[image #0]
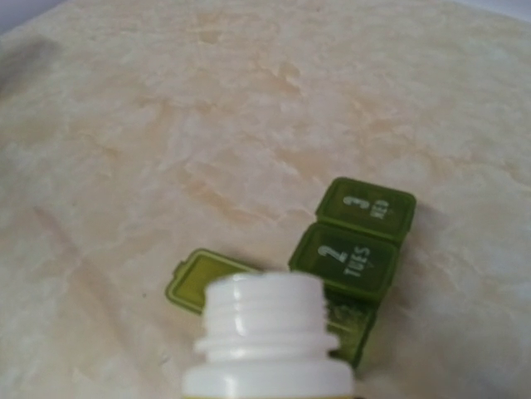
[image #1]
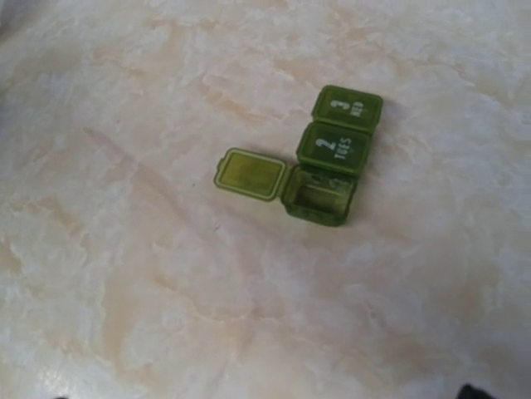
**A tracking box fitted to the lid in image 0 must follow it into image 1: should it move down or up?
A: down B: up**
B

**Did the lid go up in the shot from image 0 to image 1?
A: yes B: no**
A

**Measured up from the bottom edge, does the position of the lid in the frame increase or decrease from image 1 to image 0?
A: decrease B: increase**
A

